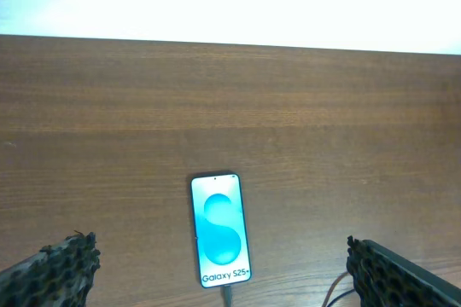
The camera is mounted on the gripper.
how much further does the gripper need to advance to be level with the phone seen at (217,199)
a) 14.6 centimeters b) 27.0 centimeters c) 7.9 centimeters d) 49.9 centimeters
b) 27.0 centimeters
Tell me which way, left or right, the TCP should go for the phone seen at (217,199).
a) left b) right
a) left
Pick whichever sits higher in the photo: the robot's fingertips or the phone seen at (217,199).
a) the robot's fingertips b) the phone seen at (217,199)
b) the phone seen at (217,199)
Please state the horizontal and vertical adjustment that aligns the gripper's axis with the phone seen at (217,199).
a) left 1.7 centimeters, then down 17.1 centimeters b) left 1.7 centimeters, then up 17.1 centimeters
a) left 1.7 centimeters, then down 17.1 centimeters
